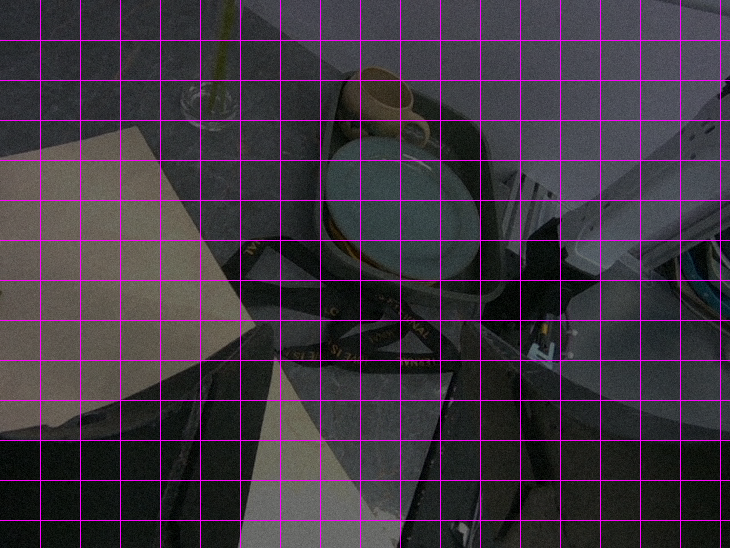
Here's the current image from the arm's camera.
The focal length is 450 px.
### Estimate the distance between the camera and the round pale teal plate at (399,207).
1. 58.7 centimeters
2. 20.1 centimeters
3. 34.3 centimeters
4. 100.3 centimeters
1.

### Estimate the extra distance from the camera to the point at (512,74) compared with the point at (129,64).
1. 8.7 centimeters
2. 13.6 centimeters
2.

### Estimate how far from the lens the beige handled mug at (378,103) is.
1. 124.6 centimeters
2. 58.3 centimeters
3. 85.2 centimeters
2.

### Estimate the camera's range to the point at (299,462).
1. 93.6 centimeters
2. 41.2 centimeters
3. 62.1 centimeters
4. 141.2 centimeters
2.

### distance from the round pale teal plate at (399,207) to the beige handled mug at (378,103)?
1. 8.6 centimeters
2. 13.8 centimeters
2.

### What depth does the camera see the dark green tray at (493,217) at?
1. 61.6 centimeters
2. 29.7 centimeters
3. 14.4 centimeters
1.

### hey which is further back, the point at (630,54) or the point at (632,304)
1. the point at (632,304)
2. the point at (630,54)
1.

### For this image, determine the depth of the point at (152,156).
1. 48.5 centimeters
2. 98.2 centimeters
1.

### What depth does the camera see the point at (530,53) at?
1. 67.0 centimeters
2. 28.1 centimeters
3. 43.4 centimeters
1.

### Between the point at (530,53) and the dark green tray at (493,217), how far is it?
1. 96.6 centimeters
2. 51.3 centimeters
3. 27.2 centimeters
3.

